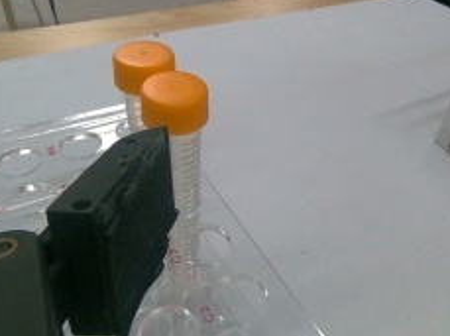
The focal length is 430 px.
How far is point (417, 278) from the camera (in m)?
0.235
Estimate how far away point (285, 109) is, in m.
0.350
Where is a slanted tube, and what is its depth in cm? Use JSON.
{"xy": [173, 91], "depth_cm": 13.1}
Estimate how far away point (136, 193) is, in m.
0.074
